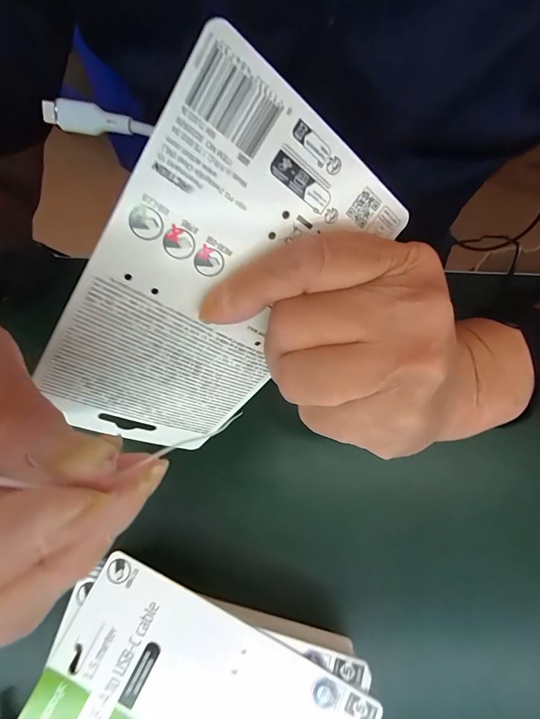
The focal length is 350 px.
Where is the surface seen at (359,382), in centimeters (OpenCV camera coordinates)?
(3.3, 0.8, 12.9)

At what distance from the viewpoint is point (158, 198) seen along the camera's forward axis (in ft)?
0.399

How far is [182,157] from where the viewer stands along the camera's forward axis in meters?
0.116

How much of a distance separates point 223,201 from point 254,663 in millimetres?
244

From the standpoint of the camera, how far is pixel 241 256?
0.139 m

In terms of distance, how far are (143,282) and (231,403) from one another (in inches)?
3.43

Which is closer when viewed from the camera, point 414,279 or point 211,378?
point 414,279

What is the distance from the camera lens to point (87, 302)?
0.460 feet

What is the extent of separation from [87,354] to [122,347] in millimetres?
16

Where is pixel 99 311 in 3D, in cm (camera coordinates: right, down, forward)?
(-6.9, -2.0, 14.4)

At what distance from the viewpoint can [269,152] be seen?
0.393 feet

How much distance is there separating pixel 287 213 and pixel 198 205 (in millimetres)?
33

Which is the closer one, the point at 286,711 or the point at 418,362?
the point at 418,362

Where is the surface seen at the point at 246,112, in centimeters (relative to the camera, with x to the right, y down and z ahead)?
(-0.7, -7.8, 11.2)

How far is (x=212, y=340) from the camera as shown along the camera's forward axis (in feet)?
0.534

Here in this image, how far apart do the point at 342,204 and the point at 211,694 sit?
0.862 ft

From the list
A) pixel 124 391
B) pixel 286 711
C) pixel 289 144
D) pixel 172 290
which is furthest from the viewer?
pixel 286 711

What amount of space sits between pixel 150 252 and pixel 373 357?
9.2 cm

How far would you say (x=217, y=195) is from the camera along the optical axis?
125mm

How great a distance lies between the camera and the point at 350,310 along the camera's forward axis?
0.432 ft

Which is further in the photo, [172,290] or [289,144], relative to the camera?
[172,290]

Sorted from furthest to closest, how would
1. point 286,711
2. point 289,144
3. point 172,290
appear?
point 286,711, point 172,290, point 289,144

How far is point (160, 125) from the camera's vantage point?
0.110 meters
